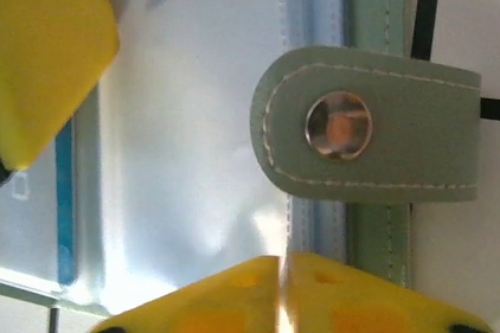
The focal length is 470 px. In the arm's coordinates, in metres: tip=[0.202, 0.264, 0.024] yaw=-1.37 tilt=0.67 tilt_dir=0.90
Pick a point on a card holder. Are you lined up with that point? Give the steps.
Card holder: pixel (193, 56)
Going straight down, the gripper lands at: (311, 263)
Gap right in the picture ≈ -0.021 m
Gap up in the picture ≈ 0.047 m
Picture right, in the arm's axes = (cos(yaw), sin(yaw)) = (cos(-1.37), sin(-1.37)) = (0.199, -0.980)
Picture up, in the arm's axes = (-sin(yaw), cos(yaw)) = (0.980, 0.199)
Move = gap right × picture right + gap up × picture up = -0.021 × (0.199, -0.980) + 0.047 × (0.980, 0.199) = (0.042, 0.030) m
Target = tip + move = (0.202, 0.264) + (0.042, 0.030) = (0.244, 0.294) m
Length of the move = √(0.042² + 0.030²) = 0.052 m
Lined up (within 0.02 m)? 0.052 ≥ 0.02, so no
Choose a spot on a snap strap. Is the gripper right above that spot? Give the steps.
Snap strap: pixel (370, 127)
Going straight down, the gripper lands at: (311, 263)
Gap right in the picture ≈ 0.022 m
Gap up in the picture ≈ 0.030 m
Picture right, in the arm's axes = (cos(yaw), sin(yaw)) = (cos(-1.37), sin(-1.37)) = (0.199, -0.980)
Picture up, in the arm's axes = (-sin(yaw), cos(yaw)) = (0.980, 0.199)
Move = gap right × picture right + gap up × picture up = 0.022 × (0.199, -0.980) + 0.030 × (0.980, 0.199) = (0.034, -0.016) m
Target = tip + move = (0.202, 0.264) + (0.034, -0.016) = (0.236, 0.248) m
Length of the move = √(0.034² + (-0.016)²) = 0.038 m
Lined up (within 0.02 m)? 0.038 ≥ 0.02, so no
